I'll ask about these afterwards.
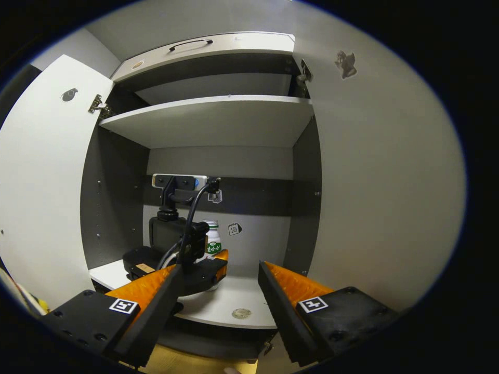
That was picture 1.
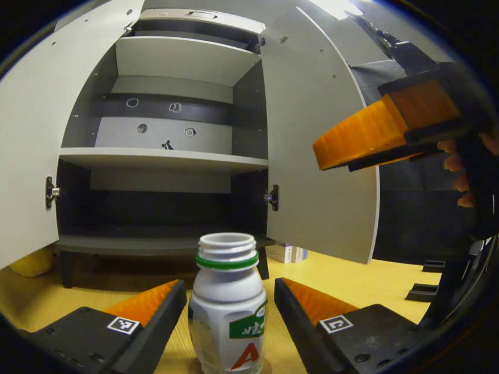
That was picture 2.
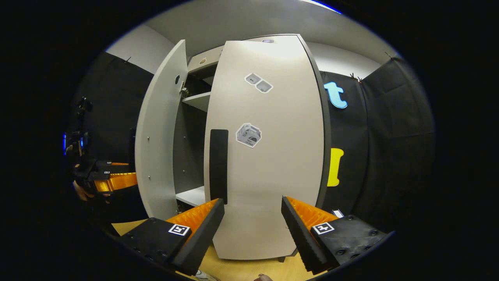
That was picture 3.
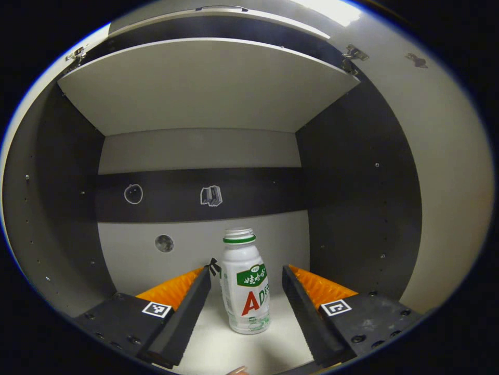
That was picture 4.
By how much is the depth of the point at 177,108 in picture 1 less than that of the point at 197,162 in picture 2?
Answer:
0.130 m
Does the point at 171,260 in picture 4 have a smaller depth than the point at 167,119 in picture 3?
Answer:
yes
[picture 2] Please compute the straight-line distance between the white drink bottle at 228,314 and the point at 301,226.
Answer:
0.269 m
